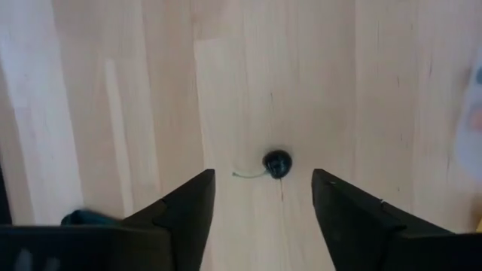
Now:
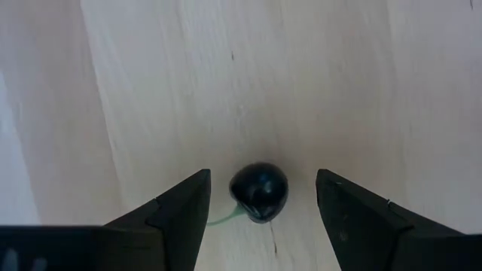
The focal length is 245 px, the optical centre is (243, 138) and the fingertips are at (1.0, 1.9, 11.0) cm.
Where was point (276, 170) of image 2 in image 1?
[286, 154]
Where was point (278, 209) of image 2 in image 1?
[286, 172]
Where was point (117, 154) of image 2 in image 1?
[204, 137]
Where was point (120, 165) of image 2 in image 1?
[205, 143]
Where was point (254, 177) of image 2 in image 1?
[275, 156]
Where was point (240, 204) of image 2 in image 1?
[267, 169]
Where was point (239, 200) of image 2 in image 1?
[267, 167]
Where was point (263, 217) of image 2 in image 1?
[278, 176]
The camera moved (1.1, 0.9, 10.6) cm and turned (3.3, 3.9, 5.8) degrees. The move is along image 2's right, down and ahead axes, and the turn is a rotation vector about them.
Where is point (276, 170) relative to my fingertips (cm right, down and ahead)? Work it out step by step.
In image 1: (286, 154)
Lens distortion: small
Corrected for the turn = (286, 154) rotated by (-3.3, -3.9, -5.8) degrees = (271, 164)
Disparity in y = 164 - 170 = -6 px, too small to triangulate
Depth by eye ≈ 10.6 cm
Right of the camera = (x - centre x) * depth / focal length = (276 - 243) * 10.6 / 245 = 1.4 cm
Down from the camera = (y - centre y) * depth / focal length = (170 - 138) * 10.6 / 245 = 1.4 cm
From the fingertips = (right, down, depth) - fingertips = (1.4, 1.4, 10.6) - (1.0, 1.9, 11.0) = (0.4, -0.5, -0.4) cm
Is that point where the fingertips would close? yes
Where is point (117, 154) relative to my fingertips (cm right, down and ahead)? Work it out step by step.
In image 1: (204, 137)
Lens distortion: small
Corrected for the turn = (204, 137) rotated by (-3.3, -3.9, -5.8) degrees = (187, 156)
Disparity in x = 187 - 117 = 70 px
Pixels from centre = 187 - 243 = -56 px
Depth = (focal length * move right - pixels from centre * move ahead) / disparity = (245 * 1.1 - (-56) * 10.6) / 70 = (269.5 - (-593.6)) / 70 = 863.1 / 70 = 12.3 cm
Right of the camera = (x - centre x) * depth / focal length = (117 - 243) * 12.3 / 245 = -6.3 cm
Down from the camera = (y - centre y) * depth / focal length = (154 - 138) * 12.3 / 245 = 0.8 cm
From the fingertips = (right, down, depth) - fingertips = (-6.3, 0.8, 12.3) - (1.0, 1.9, 11.0) = (-7.3, -1.1, 1.3) cm
Is that point where the fingertips would close? no
